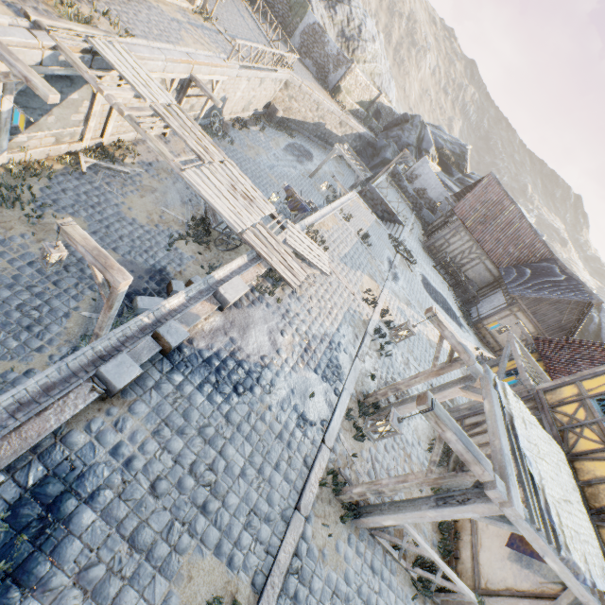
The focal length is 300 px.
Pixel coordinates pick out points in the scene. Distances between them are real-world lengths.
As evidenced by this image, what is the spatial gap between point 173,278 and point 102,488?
7336mm

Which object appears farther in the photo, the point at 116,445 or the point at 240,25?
the point at 240,25

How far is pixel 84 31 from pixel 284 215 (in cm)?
1088

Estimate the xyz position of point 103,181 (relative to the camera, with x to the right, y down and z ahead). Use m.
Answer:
(-6.75, -4.12, 10.27)

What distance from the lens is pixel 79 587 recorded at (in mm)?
3225

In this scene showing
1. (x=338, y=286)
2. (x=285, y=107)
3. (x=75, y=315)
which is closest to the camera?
(x=75, y=315)

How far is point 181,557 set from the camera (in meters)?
3.92

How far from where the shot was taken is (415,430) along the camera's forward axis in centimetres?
910

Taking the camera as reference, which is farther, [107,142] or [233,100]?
[233,100]

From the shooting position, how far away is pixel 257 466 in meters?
5.23

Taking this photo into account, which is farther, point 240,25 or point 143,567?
point 240,25

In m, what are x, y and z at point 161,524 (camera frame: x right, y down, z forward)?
(-1.85, 2.90, 3.95)

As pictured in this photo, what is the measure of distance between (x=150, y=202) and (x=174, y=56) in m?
5.26

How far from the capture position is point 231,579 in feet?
13.6

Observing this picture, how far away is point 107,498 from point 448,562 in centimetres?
769

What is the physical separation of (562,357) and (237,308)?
14827 mm

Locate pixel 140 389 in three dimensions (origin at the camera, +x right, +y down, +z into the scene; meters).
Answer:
(-2.47, 1.33, 4.61)

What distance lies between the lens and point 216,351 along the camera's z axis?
5.86 metres

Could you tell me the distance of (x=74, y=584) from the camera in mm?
3209

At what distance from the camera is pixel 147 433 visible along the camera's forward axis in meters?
4.38

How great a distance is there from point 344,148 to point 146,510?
79.4 ft

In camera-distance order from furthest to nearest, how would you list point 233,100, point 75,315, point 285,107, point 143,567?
1. point 285,107
2. point 233,100
3. point 75,315
4. point 143,567

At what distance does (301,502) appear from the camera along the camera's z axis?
5.36 metres
